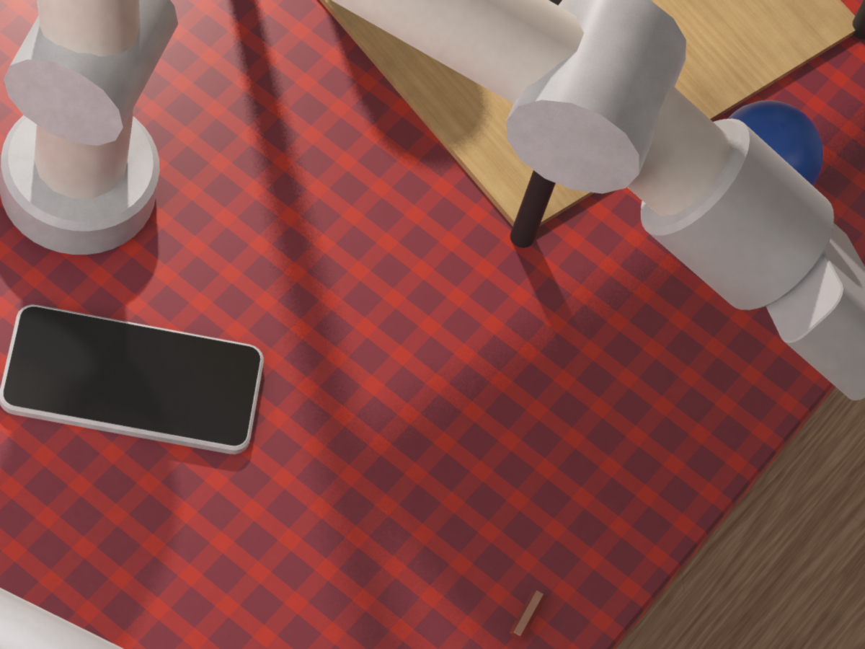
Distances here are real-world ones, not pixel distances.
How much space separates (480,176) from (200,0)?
0.209 meters

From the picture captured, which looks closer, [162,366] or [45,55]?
[45,55]

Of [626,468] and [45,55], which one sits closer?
[45,55]

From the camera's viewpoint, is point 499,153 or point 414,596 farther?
point 499,153

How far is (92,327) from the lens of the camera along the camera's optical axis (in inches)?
63.37

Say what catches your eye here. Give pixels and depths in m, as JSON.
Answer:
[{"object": "phone", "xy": [132, 379], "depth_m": 1.597}]

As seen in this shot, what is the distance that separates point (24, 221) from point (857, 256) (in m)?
0.481

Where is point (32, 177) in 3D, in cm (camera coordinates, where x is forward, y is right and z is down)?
(162.0, -23.1, -8.5)

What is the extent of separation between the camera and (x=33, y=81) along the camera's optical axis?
1.509 m

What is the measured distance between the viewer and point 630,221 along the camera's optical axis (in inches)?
67.51

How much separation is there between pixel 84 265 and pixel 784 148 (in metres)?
0.423

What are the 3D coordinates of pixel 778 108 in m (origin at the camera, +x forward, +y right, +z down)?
(1.695, 0.209, -0.131)

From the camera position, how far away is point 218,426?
159.2cm

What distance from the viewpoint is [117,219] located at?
5.308 ft

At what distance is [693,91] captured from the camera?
1.763m

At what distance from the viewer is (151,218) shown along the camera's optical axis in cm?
166.1

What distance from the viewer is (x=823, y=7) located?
181.2cm

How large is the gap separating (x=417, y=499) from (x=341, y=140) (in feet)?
0.798
